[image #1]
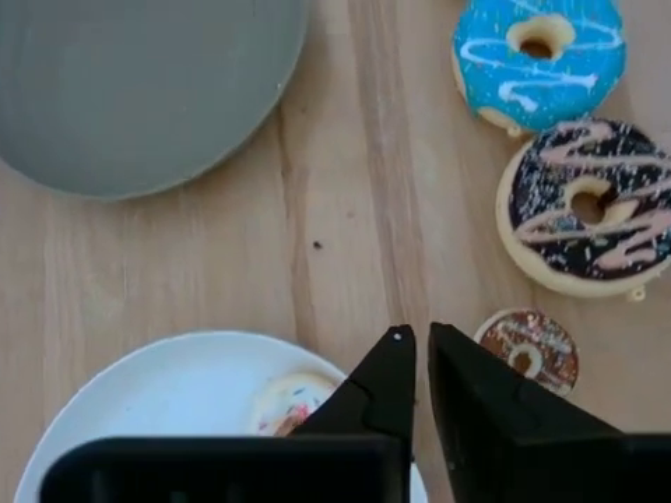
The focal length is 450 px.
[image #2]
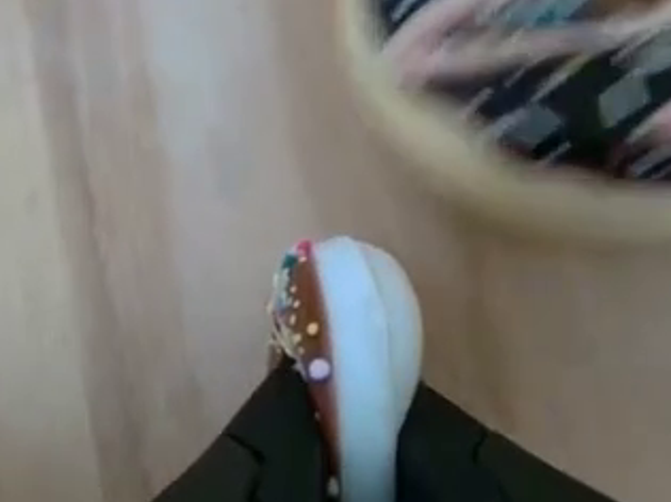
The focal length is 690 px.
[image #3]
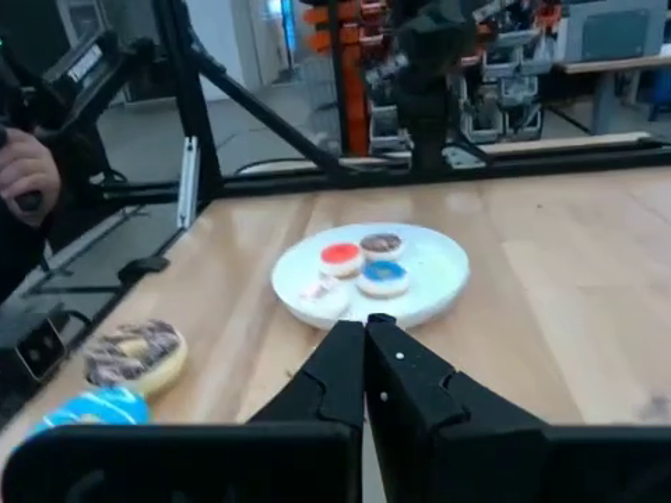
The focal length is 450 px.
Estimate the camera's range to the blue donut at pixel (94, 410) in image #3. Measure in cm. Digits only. 31
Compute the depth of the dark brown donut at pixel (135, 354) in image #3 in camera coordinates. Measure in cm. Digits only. 36
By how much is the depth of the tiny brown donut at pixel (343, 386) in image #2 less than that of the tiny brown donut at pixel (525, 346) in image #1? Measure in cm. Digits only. 11
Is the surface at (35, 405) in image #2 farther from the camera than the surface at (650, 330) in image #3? no
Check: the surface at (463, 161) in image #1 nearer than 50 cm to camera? yes
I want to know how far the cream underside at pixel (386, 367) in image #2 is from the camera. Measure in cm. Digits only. 8
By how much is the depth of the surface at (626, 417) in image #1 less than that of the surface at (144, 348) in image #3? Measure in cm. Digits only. 17
